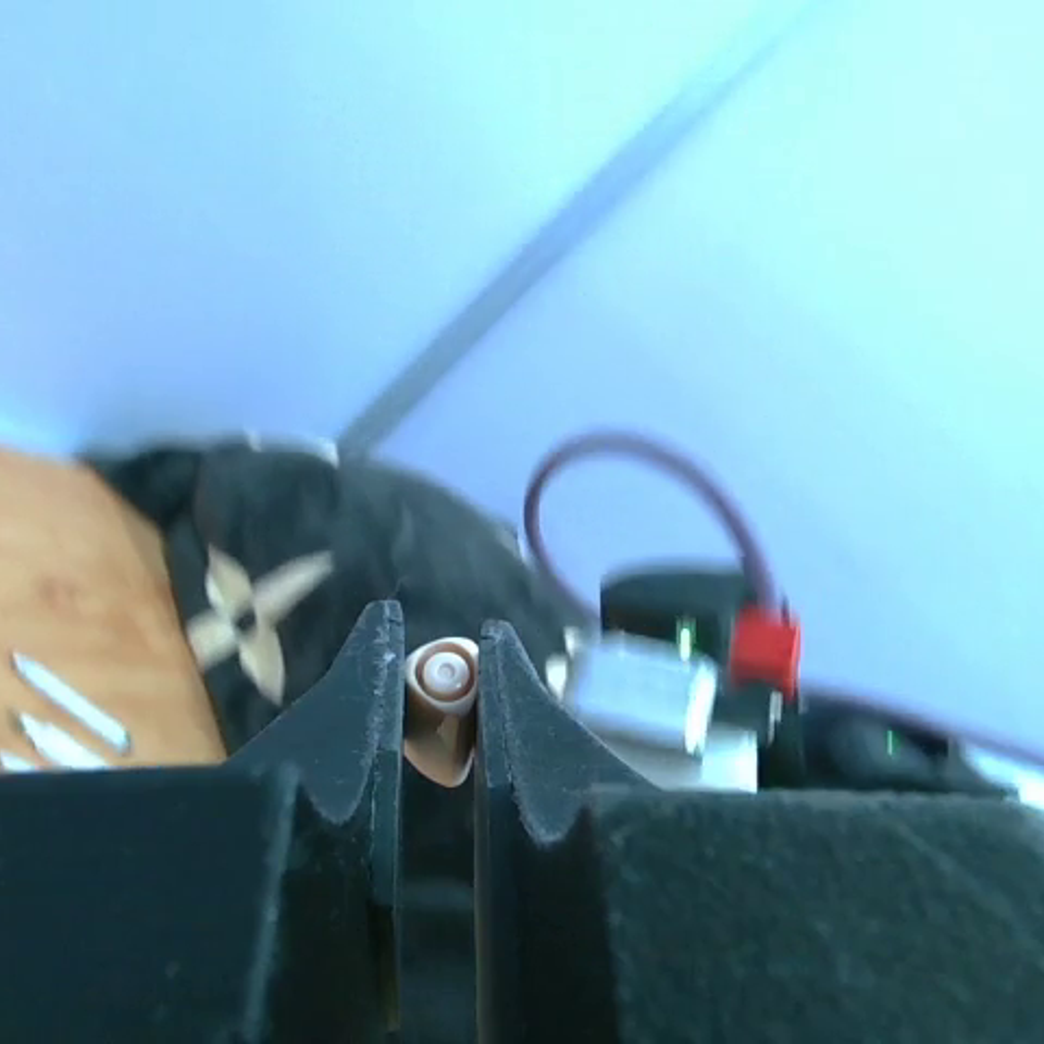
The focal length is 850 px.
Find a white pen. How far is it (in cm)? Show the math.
Pixel: (46, 684)
Edges: (12, 656), (129, 746)
Apparent size = √((129 − 12)² + (746 − 656)²) = 148 px
Real size ≈ 8.5 cm
Depth = focal length × real size / apparent size = 850 × 8.5 / 148 = 48.8 cm
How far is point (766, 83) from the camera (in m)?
0.847
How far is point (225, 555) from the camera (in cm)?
65.6
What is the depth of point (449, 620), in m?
0.575
